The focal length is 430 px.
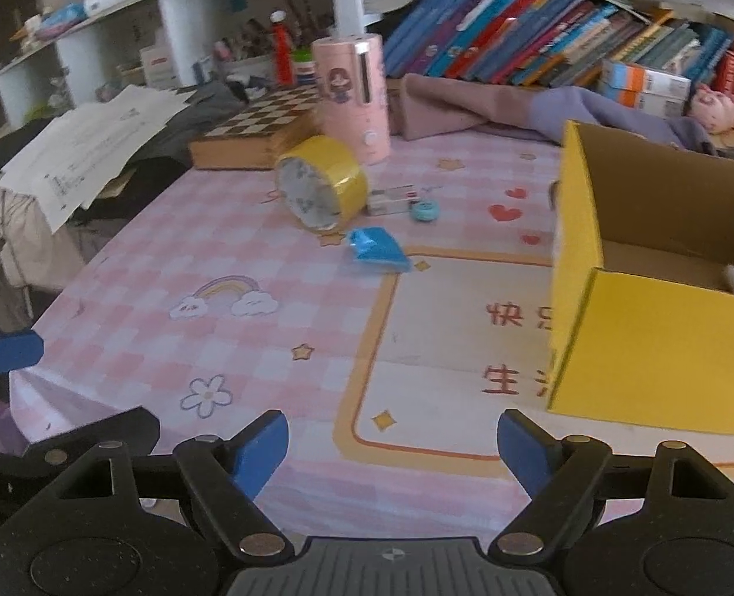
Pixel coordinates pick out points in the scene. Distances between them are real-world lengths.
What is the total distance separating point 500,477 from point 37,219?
0.818 meters

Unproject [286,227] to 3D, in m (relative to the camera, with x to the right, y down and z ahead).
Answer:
(-0.085, -0.074, 0.455)

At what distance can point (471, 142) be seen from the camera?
0.582 metres

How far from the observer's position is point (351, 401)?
28.6 centimetres

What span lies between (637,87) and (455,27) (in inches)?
12.61

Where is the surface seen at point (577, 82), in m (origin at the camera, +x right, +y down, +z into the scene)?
(0.356, -0.376, 0.628)

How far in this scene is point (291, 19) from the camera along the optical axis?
819 millimetres

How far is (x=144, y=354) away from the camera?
336 mm

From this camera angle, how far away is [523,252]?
38.6 cm

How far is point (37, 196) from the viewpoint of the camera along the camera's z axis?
604 mm

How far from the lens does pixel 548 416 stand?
0.259 metres

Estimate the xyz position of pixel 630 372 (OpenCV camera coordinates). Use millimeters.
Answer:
(147, 41, 213)

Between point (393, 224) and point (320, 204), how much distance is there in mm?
79

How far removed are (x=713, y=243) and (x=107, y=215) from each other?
0.801 m

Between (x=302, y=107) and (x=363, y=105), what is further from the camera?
(x=302, y=107)

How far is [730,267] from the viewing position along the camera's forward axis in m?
0.309

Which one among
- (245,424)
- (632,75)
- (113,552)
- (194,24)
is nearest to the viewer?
(113,552)

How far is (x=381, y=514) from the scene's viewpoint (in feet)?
0.745

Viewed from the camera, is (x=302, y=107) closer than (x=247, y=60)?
Yes

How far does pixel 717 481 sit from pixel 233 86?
2.883 ft

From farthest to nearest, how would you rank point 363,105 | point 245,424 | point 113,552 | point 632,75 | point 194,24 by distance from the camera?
1. point 194,24
2. point 632,75
3. point 363,105
4. point 245,424
5. point 113,552

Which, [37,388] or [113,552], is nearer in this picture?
[113,552]

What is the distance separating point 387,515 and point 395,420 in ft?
0.211
